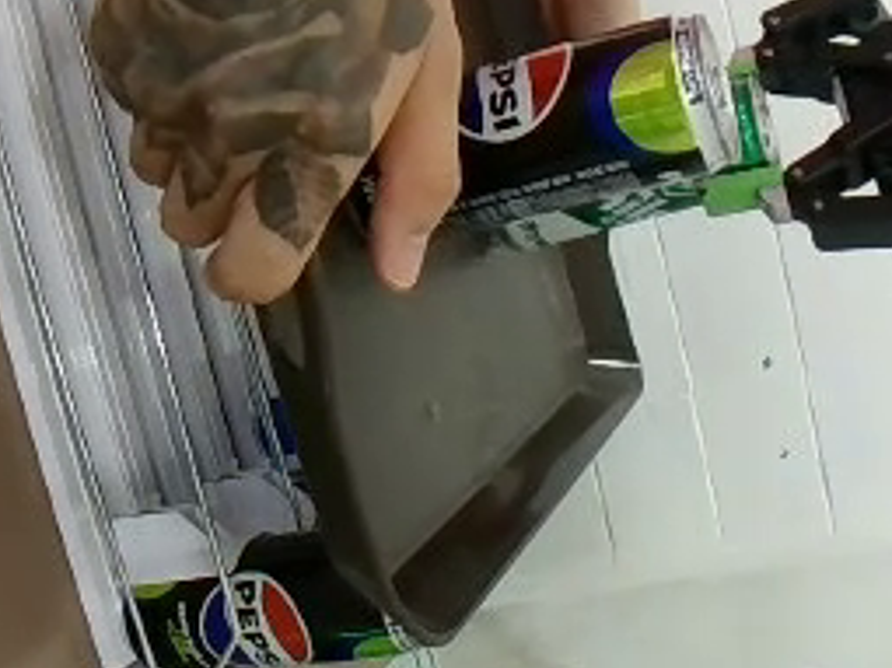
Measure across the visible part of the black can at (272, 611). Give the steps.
Physical span ≈ 5.2 cm
Edges: (266, 536), (277, 665)
Span in pixels = √((277 − 266)² + (665 − 536)²) = 129 px
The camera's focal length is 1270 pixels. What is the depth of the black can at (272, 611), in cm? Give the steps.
Distance from the camera = focal length × physical span / span in pixels = 1270 × 5.2 / 129 = 51.2 cm
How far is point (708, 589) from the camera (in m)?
2.139
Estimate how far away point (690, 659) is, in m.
2.187
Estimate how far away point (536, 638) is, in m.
2.272
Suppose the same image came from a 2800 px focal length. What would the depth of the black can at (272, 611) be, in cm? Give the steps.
Distance from the camera = focal length × physical span / span in pixels = 2800 × 5.2 / 129 = 112.9 cm
